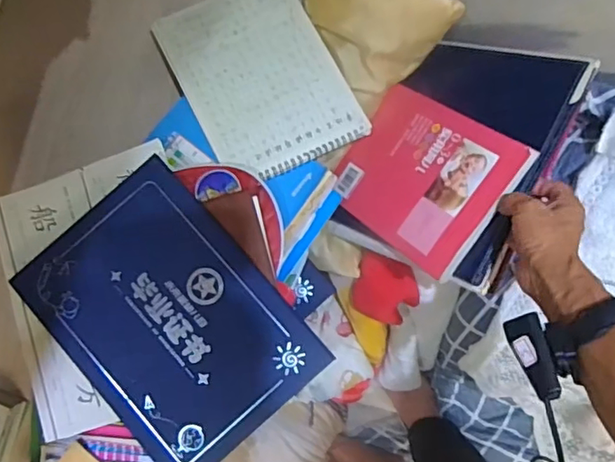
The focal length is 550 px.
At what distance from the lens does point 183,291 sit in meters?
0.629

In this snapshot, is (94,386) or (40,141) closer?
(94,386)

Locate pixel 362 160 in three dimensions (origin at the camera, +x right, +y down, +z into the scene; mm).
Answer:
(73, -94, 778)

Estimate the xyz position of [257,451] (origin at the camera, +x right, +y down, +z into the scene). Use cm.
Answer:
(-10.6, 46.1, 111.2)

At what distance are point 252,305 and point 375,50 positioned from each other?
0.352 m

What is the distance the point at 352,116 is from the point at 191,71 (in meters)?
0.214

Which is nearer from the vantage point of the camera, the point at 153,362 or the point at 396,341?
the point at 153,362

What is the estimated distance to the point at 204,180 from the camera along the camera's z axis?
2.201ft

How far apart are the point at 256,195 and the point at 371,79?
0.223m

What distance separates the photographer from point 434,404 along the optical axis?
1248 mm

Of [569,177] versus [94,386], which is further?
[569,177]

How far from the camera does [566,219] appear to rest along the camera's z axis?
1.806ft

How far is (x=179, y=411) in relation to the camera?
60.6cm

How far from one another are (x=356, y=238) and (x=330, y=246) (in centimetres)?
5.2

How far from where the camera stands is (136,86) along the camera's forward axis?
80.0 centimetres

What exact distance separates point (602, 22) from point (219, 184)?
17.67 inches

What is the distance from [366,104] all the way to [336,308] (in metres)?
0.436

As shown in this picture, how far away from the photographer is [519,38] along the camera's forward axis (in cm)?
74.4

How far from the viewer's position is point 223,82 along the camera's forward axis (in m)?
0.725

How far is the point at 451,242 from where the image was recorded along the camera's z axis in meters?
0.656

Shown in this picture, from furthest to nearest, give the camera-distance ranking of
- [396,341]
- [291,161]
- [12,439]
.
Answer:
1. [396,341]
2. [12,439]
3. [291,161]

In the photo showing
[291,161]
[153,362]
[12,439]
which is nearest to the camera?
[153,362]

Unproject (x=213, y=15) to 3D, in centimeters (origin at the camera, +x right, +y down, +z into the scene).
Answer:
(-12.7, -28.3, 76.2)
